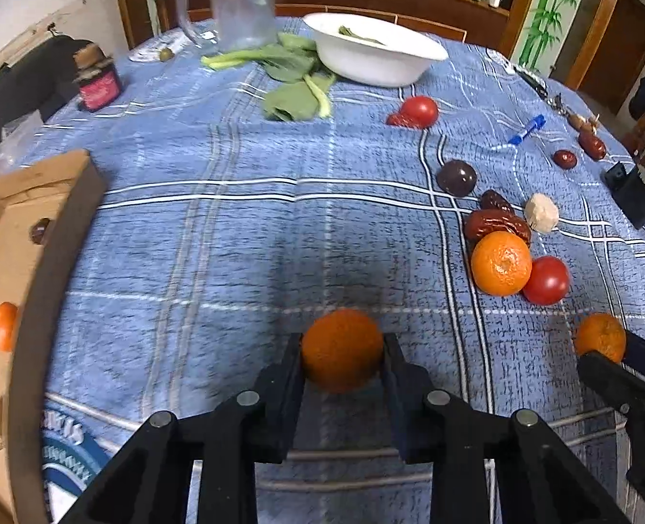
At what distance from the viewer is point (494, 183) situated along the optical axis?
0.196 metres

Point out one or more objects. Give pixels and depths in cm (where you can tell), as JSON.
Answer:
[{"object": "cardboard tray", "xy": [50, 277]}, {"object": "lone orange", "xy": [342, 349], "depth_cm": 9.6}]

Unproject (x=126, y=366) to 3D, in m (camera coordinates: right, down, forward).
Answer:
(-0.104, 0.054, 0.124)

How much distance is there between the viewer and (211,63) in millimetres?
283

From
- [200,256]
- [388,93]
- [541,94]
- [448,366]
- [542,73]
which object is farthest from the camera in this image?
[542,73]

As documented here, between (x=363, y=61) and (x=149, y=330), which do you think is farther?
(x=363, y=61)

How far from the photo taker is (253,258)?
6.19 inches

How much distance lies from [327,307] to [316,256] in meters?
0.030

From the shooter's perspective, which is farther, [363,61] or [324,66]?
[324,66]

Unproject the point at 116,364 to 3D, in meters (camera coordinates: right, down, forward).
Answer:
(-0.111, 0.054, 0.124)

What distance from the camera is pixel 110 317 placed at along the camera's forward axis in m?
0.137

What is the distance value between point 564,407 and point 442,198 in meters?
0.158

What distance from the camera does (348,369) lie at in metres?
0.096

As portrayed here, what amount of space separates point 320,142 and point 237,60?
19.7 cm

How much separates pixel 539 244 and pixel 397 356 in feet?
0.510

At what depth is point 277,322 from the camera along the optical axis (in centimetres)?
14.0

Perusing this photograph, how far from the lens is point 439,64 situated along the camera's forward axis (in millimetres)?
308

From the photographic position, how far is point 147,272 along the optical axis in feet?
0.498
